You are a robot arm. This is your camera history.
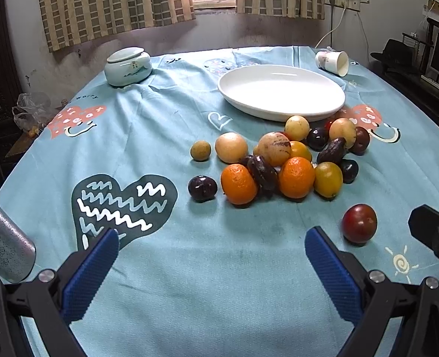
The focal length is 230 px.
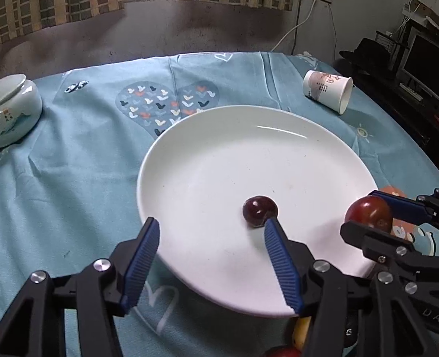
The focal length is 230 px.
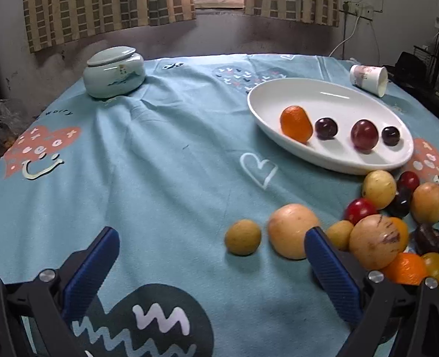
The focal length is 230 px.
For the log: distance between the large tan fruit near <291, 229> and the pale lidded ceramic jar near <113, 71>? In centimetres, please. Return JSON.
{"result_cm": 40.0}

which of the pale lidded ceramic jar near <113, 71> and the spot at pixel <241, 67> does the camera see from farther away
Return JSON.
{"result": "spot at pixel <241, 67>"}

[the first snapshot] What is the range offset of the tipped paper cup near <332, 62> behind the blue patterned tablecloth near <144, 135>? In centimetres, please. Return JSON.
{"result_cm": 14.1}

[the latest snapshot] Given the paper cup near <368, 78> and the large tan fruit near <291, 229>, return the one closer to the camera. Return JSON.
{"result": "large tan fruit"}

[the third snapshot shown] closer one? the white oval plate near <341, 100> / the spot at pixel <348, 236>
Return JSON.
{"result": "spot at pixel <348, 236>"}

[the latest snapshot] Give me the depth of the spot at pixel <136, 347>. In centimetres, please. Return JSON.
{"result_cm": 11.5}

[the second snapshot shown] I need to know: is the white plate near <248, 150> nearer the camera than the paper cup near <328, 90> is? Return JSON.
{"result": true}

